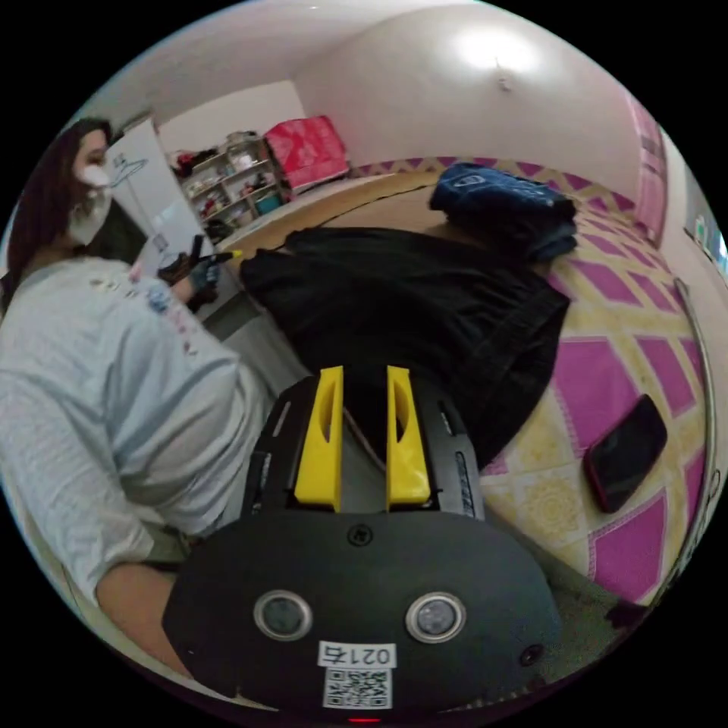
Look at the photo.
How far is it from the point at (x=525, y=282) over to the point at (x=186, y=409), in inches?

25.5

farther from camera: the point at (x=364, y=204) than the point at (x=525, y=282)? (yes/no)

Yes

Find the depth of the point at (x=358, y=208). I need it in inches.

36.9

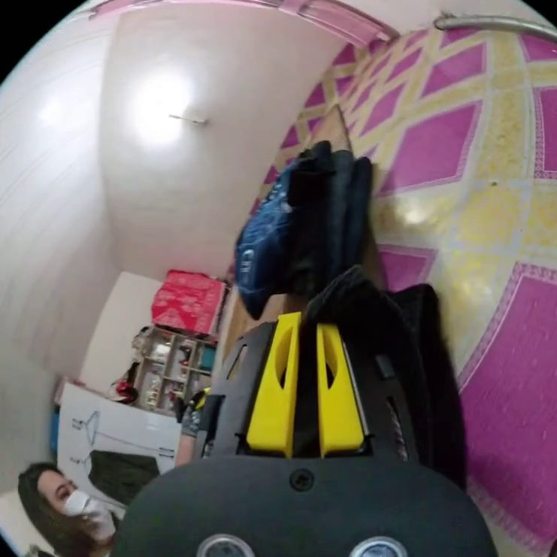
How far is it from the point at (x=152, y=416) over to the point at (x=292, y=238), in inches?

118.0

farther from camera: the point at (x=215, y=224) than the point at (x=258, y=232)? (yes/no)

Yes

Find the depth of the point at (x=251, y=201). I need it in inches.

90.6

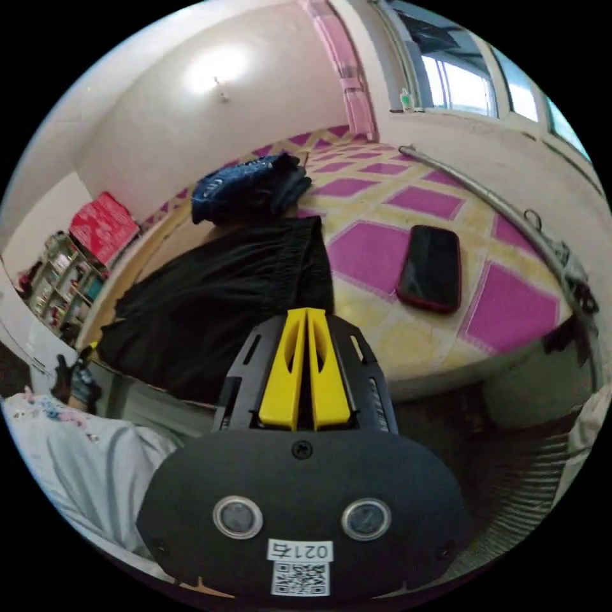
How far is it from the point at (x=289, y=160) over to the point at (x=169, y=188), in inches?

99.3

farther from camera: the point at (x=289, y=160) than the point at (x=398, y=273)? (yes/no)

Yes

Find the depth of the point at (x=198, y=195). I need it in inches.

20.0

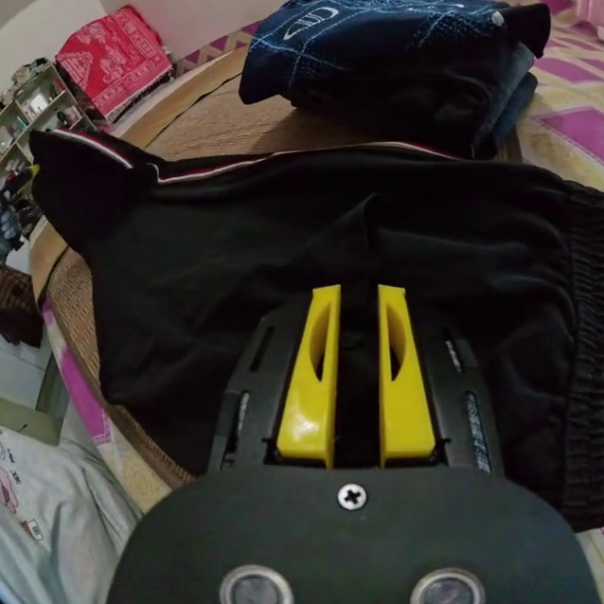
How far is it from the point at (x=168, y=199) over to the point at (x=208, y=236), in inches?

6.2

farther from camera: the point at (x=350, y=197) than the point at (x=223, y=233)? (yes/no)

No

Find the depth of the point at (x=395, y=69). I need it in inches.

7.8

